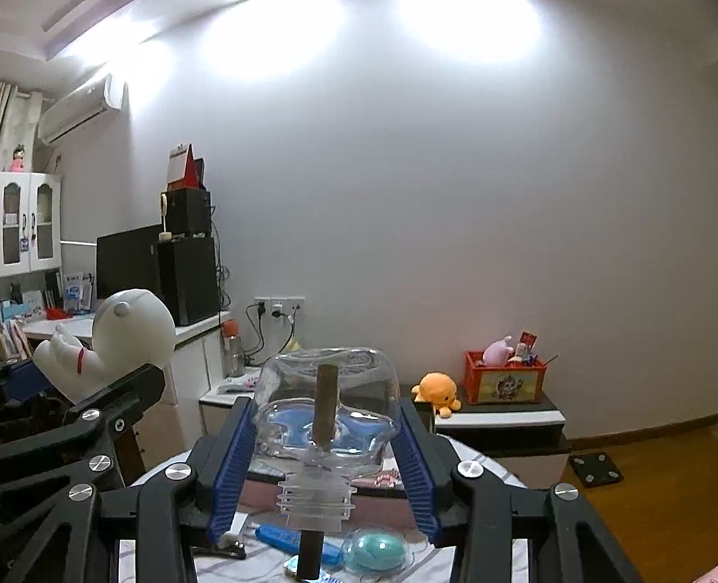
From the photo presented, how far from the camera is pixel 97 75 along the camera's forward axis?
138.4cm

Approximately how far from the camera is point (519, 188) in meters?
1.345

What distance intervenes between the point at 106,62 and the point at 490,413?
10.175 ft

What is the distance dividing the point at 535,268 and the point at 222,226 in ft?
4.759

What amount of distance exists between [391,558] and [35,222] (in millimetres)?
2589

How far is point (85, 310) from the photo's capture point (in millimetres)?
1649

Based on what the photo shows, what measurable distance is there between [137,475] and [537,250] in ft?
7.005

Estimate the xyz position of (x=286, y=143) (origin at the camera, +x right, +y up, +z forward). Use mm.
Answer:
(-315, 685, 1444)

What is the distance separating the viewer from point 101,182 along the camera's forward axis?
161.2 centimetres

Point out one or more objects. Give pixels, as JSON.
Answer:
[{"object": "clear bottle", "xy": [328, 418]}]

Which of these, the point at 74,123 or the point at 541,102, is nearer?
the point at 541,102

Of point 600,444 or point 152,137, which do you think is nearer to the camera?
point 600,444

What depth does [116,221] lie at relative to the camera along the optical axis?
162.3 centimetres

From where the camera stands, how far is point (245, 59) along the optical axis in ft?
4.630

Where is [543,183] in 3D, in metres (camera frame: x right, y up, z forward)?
(0.833, 0.493, 1.325)

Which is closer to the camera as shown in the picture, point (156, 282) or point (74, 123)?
point (156, 282)

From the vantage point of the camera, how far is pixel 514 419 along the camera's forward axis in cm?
110.2

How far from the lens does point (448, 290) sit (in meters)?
1.435
